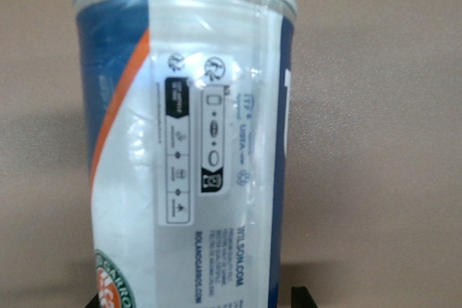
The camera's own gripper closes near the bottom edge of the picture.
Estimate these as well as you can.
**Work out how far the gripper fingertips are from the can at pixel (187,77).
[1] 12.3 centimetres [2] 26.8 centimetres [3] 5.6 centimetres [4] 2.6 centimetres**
[1] 12.3 centimetres

